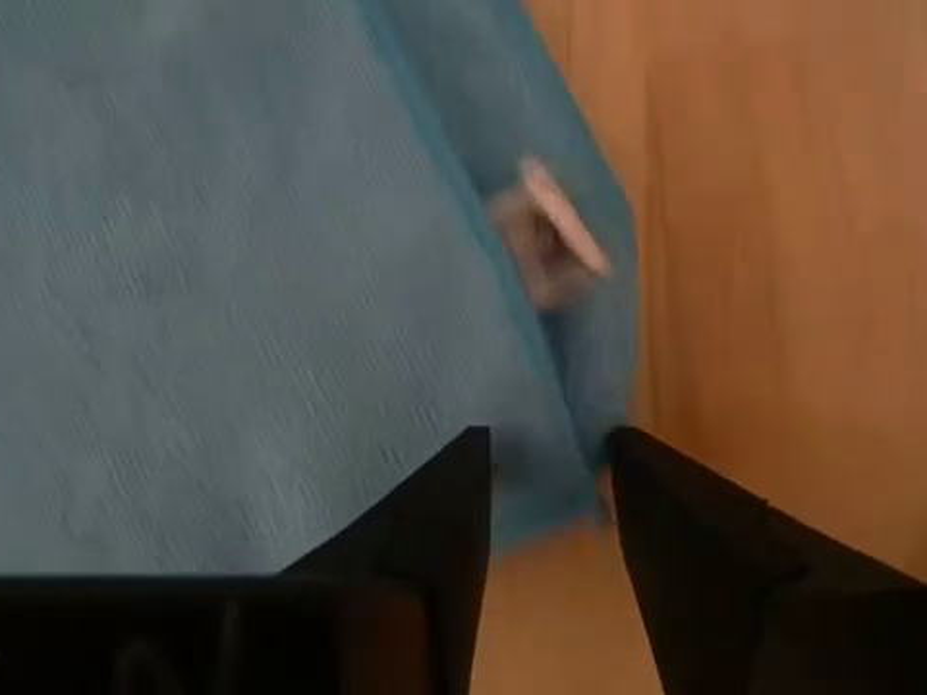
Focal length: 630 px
Determine the displacement, expressed in the gripper frame, that brings the fingertips to the small white tag at pixel (x=549, y=221). Give it in cm. Just the number. Positive means right and down and forward.
-0.2, -3.9, +1.8
